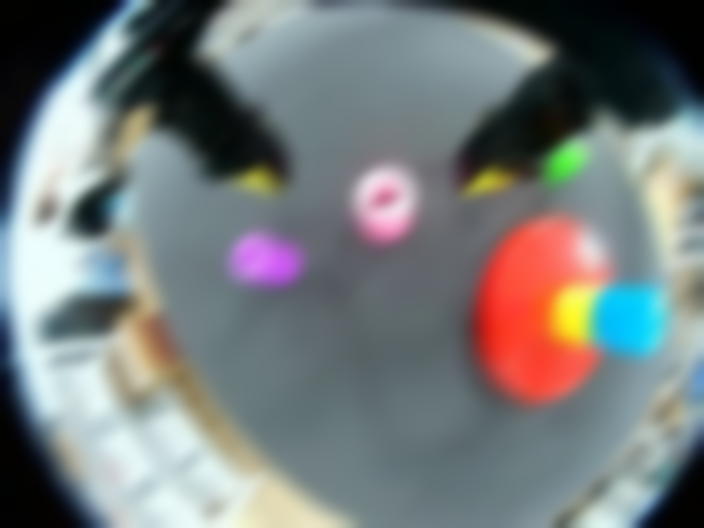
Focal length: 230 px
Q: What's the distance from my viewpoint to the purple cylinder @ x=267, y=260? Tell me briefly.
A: It's about 140 mm away.
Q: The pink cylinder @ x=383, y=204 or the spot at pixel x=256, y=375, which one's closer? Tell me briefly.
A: I'd say the pink cylinder @ x=383, y=204.
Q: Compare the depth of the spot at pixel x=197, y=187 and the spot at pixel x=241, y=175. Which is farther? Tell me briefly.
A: The spot at pixel x=197, y=187, by depth.
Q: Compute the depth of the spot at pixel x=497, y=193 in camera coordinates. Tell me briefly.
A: It's about 179 mm away.
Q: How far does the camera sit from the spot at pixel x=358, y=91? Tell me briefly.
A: Looks like 200 mm.
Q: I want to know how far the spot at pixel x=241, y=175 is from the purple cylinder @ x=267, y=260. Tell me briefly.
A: Somewhere around 71 mm.
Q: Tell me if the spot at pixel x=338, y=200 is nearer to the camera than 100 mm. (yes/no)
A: no
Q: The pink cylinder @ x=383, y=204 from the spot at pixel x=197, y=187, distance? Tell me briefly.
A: Estimated: 228 mm.
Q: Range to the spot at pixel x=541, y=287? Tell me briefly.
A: About 149 mm from the camera.
